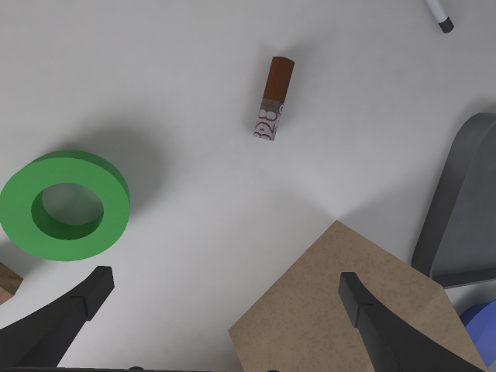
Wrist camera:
Q1. Is the battery positioned to the left or right of the gripper in this frame?
A1. right

Q2. In the wrist image, what vertical offset does the box at (319, 320) have from the end effector's pointing axis? Round it.
A2. 0.06 m down

Q3. lateral offset of the spot at pixel (490, 266) from the gripper fingers? Round it.
A3. 0.33 m right

Q4. Is the spot at pixel (82, 73) less than 0.072 m from where the fingers end?
A4. no

Q5. Could you estimate how far the box at (319, 320) is from the camera? Round it.
A5. 0.19 m

Q6. how far the roll of tape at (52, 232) from gripper fingers
Round it.
A6. 0.10 m

Q7. In a straight line, how far is the spot at pixel (349, 115) from the fingertips? Round it.
A7. 0.16 m

Q8. Find the left/right offset of the box at (319, 320) relative to the tips of the gripper. Round it.
A8. 0.06 m right

